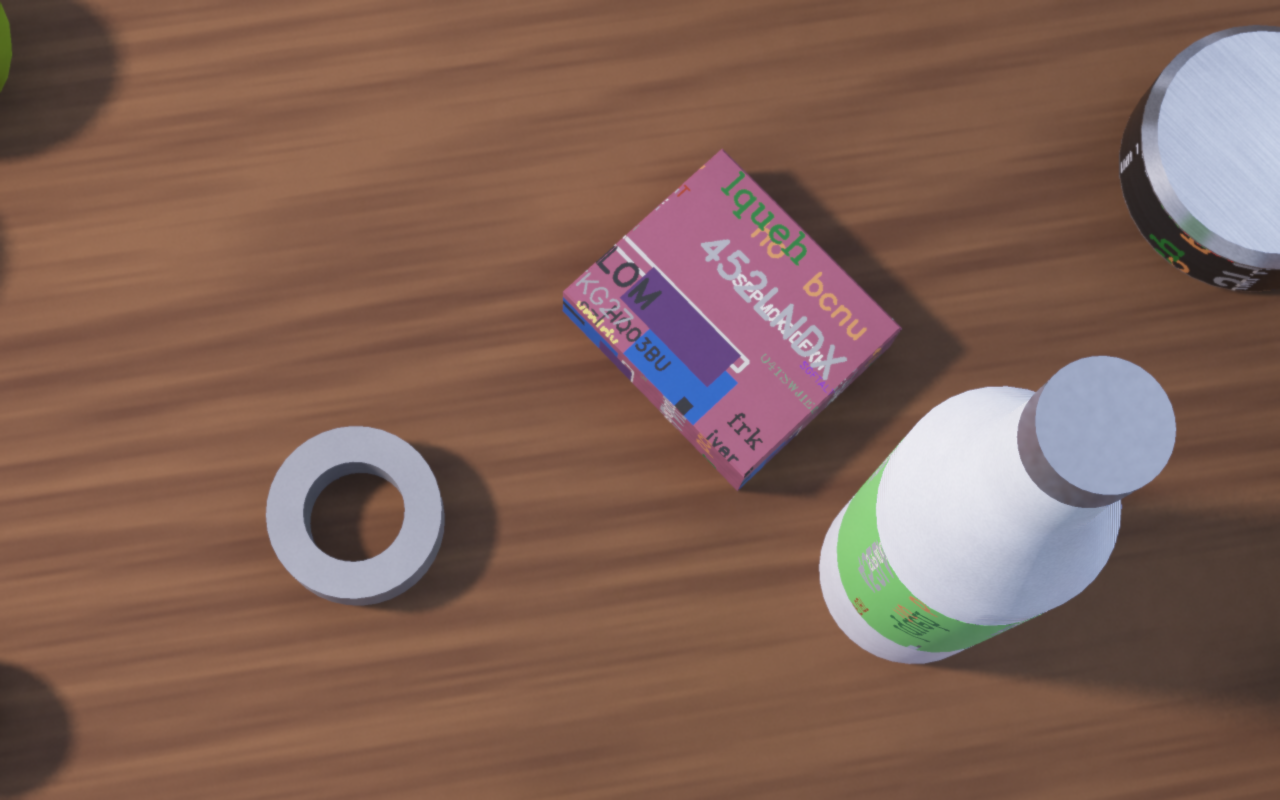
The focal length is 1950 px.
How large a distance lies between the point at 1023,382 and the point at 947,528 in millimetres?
185

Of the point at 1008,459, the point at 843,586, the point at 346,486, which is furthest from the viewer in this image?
the point at 346,486

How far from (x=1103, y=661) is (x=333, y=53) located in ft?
1.078

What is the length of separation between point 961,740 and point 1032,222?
6.98 inches

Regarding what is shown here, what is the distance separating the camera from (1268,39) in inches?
25.44

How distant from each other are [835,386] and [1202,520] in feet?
0.436

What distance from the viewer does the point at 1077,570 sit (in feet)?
1.587

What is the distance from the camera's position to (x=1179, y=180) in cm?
63.4

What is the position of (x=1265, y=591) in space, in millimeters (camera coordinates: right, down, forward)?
(206, 63, 641)

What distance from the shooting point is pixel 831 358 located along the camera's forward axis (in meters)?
0.626

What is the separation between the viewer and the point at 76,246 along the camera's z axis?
2.130 feet

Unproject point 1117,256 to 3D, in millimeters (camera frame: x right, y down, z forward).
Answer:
(163, -49, 664)

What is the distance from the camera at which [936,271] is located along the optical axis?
0.660 metres

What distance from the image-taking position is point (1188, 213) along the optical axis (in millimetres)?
632

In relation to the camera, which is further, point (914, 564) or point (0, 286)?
point (0, 286)

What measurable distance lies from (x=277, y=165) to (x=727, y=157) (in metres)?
0.152

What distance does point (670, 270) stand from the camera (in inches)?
24.80

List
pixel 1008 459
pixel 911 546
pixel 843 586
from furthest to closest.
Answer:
pixel 843 586 > pixel 911 546 > pixel 1008 459

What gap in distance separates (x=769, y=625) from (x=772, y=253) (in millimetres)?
121

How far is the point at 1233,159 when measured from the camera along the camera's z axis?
25.05 inches

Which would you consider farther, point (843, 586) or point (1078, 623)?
point (1078, 623)

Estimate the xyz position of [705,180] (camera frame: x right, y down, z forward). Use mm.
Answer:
(21, -72, 637)

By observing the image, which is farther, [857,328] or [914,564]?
[857,328]
